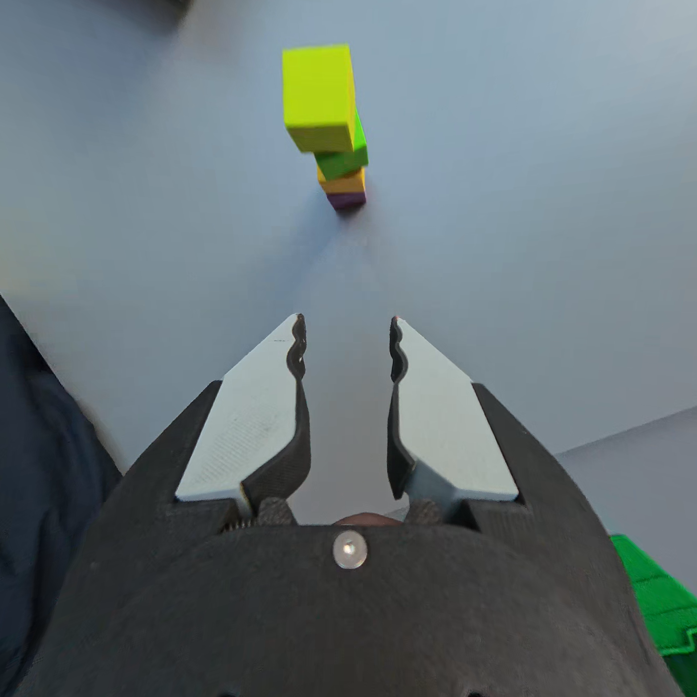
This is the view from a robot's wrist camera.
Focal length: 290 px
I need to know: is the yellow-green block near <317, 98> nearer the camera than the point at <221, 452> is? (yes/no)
No.

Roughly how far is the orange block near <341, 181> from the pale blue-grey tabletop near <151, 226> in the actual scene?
~16.8 centimeters.

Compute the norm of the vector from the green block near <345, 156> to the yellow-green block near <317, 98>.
~3.1 centimeters.

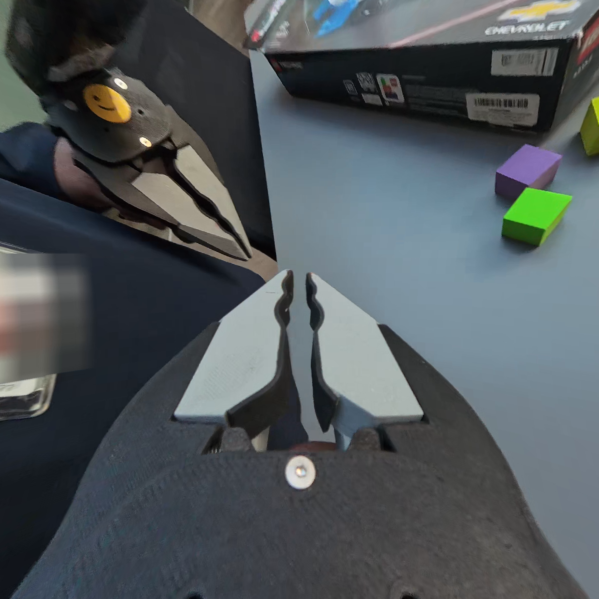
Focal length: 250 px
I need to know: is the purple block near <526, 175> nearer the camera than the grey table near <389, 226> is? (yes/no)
Yes.

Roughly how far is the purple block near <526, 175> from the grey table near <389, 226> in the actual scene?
~10.5 centimeters.

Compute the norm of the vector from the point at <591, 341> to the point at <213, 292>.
~28.8 centimeters.

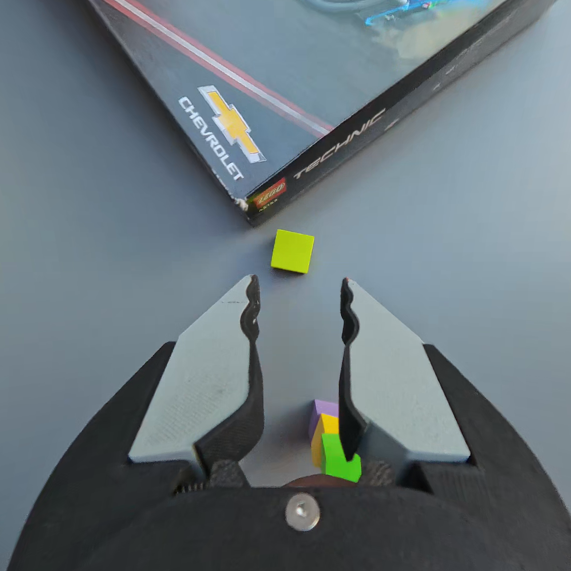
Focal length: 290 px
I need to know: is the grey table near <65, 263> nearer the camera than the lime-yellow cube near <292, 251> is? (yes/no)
No.

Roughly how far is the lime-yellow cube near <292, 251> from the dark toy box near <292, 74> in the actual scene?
~9.3 centimeters.

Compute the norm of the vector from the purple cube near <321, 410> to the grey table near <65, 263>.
~22.1 centimeters.

